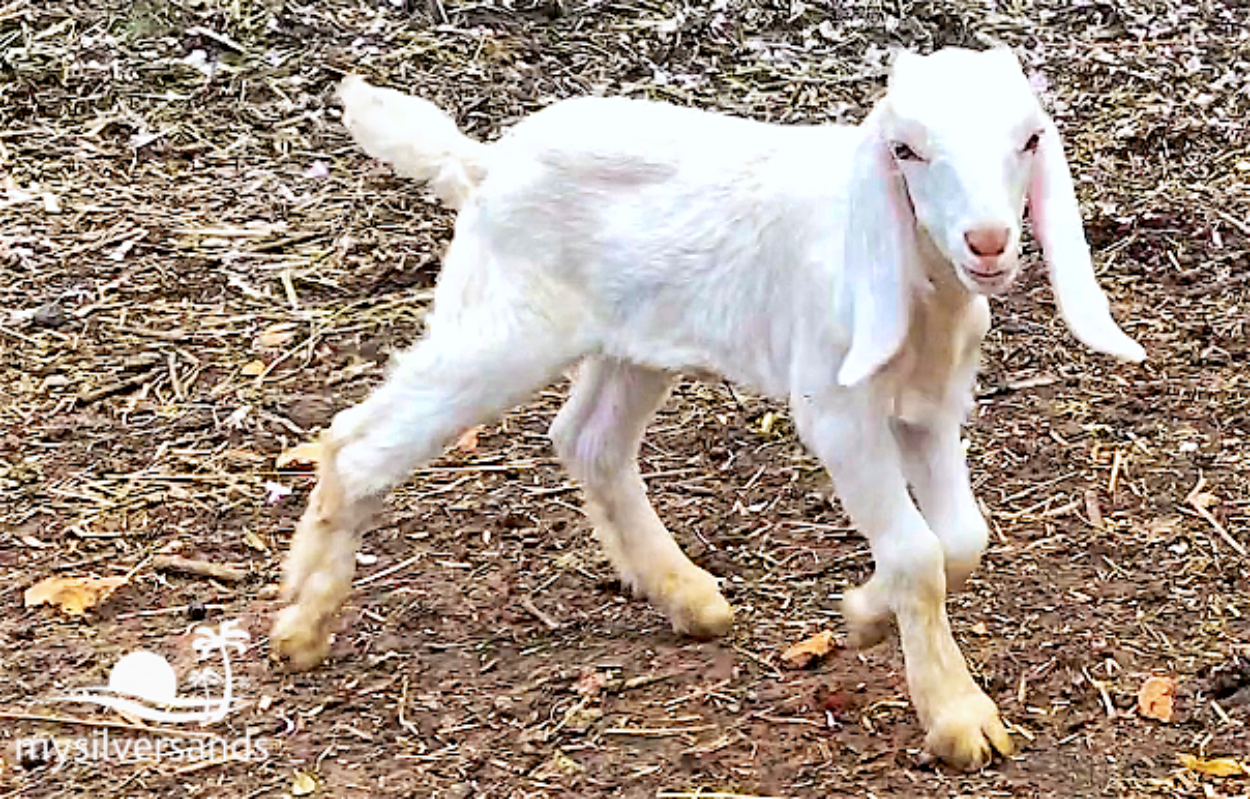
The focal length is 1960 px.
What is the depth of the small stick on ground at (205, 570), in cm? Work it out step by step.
Edges: (152, 560), (247, 577)
Real size ≈ 21.3 cm
Size in the image = √((247 − 152)² + (577 − 560)²) = 97 px
Depth = focal length × real size ÷ size in the image = 1960 × 21.3 ÷ 97 = 430.4 cm
